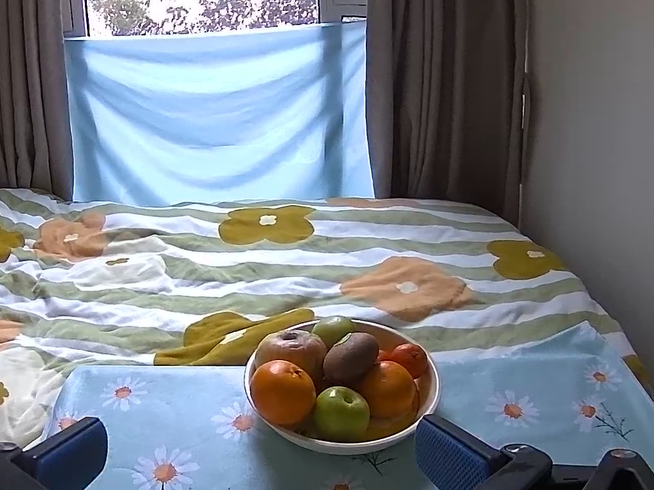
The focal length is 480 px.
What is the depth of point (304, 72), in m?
1.566
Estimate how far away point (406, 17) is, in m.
1.318
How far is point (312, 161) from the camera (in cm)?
173.9
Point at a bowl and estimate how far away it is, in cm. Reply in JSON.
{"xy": [383, 430], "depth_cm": 44.1}
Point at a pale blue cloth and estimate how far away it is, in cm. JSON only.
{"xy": [258, 114], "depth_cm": 164.8}
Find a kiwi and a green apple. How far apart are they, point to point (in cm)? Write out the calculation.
Kiwi: at (348, 361), depth ~ 45.5 cm
Green apple: at (340, 410), depth ~ 41.7 cm
Difference across the image ~ 4.3 cm
Depth difference = 45.5 - 41.7 = 3.8 cm
Distance = sqrt(difference across the image**2 + depth difference**2) = sqrt(4.3**2 + 3.8**2) = 5.7 cm
